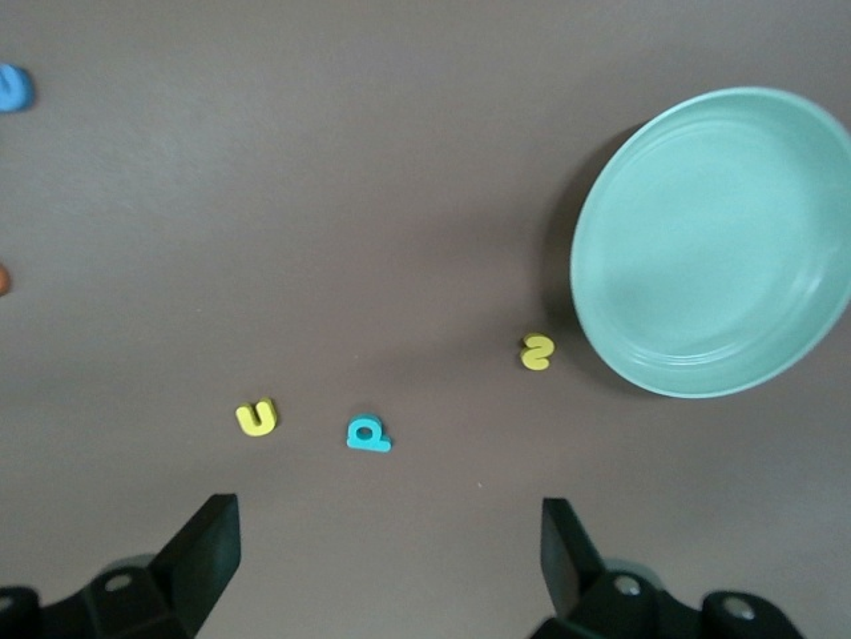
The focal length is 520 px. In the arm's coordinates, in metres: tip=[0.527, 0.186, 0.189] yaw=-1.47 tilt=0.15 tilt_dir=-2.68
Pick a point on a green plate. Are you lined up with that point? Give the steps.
Green plate: pixel (710, 256)
Going straight down, the gripper lands at: (394, 337)
Gap right in the image ≈ 0.216 m
Gap up in the image ≈ 0.051 m
Image right, in the arm's axes = (cos(yaw), sin(yaw)) = (cos(-1.47), sin(-1.47)) = (0.101, -0.995)
Image up, in the arm's axes = (-sin(yaw), cos(yaw)) = (0.995, 0.101)
Move = gap right × image right + gap up × image up = 0.216 × (0.101, -0.995) + 0.051 × (0.995, 0.101) = (0.073, -0.210) m
New position = tip + move = (0.527, 0.186) + (0.073, -0.210) = (0.600, -0.024) m
Distance to move = √(0.073² + (-0.210)²) = 0.222 m
Lined up (within 0.02 m)? 0.222 ≥ 0.02, so no
